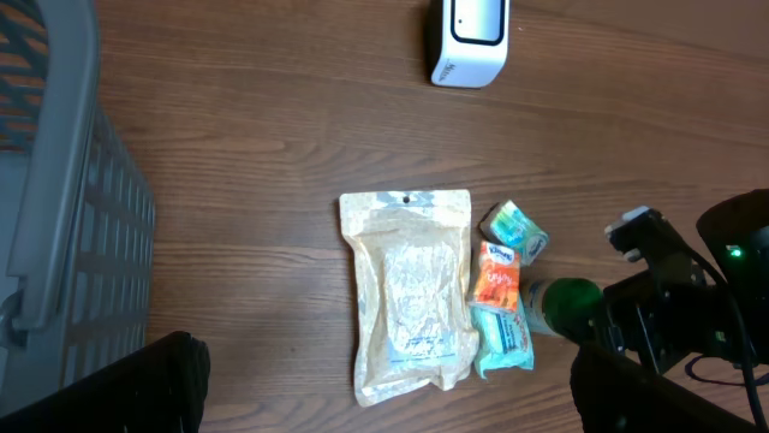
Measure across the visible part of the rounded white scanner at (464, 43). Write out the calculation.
Physical size ≈ 10.1 cm
Edges: (427, 43), (507, 43)
Size in the image = 507 - 427 = 80 px
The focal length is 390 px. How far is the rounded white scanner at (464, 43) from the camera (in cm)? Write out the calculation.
Depth = focal length * physical size / size in the image = 390 * 10.1 / 80 = 49.2 cm
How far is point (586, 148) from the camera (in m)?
0.57
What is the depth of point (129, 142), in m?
0.41
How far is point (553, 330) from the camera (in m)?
0.43
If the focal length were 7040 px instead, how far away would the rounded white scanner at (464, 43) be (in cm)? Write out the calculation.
Depth = focal length * physical size / size in the image = 7040 * 10.1 / 80 = 888.8 cm
